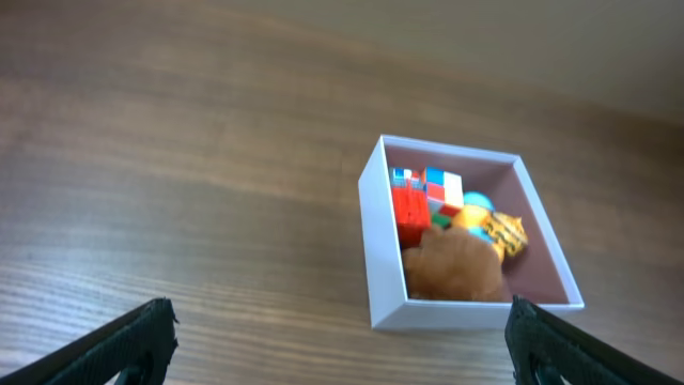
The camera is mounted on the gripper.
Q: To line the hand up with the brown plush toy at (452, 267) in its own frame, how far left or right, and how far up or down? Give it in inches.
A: 4.4 in right, 5.9 in down.
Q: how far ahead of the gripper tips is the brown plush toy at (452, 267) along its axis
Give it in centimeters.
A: 21.0 cm.
